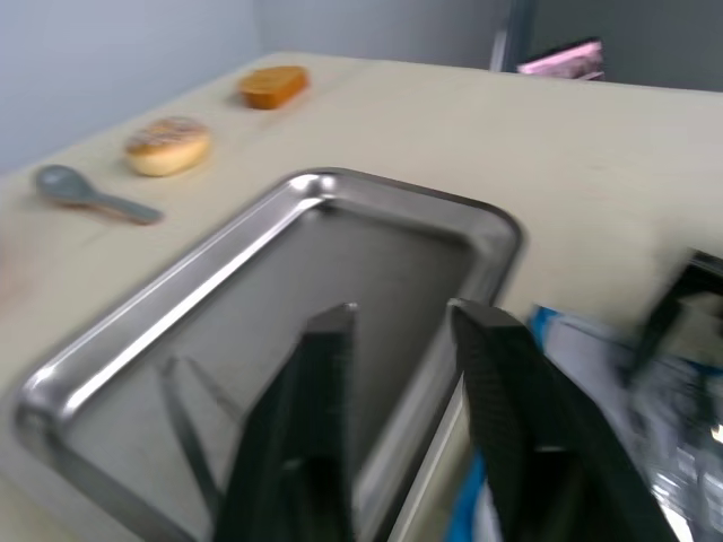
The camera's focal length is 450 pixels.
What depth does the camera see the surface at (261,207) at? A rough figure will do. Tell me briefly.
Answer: The surface at (261,207) sits about 35 cm away.
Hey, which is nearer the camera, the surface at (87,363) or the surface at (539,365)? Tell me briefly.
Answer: The surface at (539,365) is nearer the lens.
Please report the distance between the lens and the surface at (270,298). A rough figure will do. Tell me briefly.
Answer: I'd say 30 cm.
